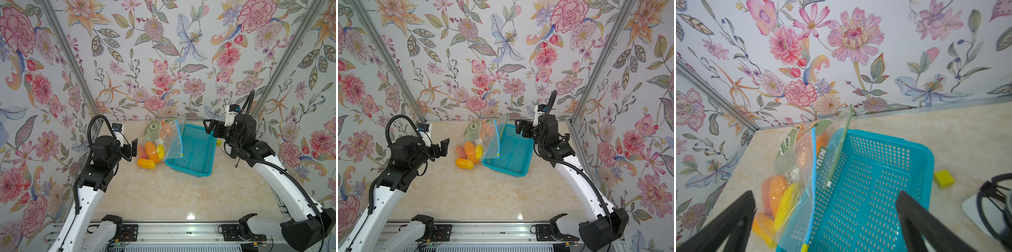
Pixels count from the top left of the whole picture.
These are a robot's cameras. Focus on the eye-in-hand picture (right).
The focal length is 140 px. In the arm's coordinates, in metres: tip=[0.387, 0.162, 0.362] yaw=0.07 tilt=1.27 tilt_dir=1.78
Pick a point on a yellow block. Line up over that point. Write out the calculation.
Yellow block: pixel (943, 179)
Spot straight below the gripper: (887, 250)
Error right in the image ~ 0.163 m
Error up in the image ~ 0.114 m
Image right, in the arm's axes = (cos(yaw), sin(yaw)) = (cos(0.07), sin(0.07)) = (0.998, 0.070)
Image up, in the arm's axes = (-sin(yaw), cos(yaw)) = (-0.070, 0.998)
Move = error right * image right + error up * image up = 0.163 * (0.998, 0.070) + 0.114 * (-0.070, 0.998) = (0.155, 0.125) m
Goal = tip + move = (0.387, 0.162) + (0.155, 0.125) = (0.542, 0.287) m
Distance to move = sqrt(0.155**2 + 0.125**2) = 0.199 m
Lined up before the move (within 0.02 m)? 0.199 >= 0.02, so no
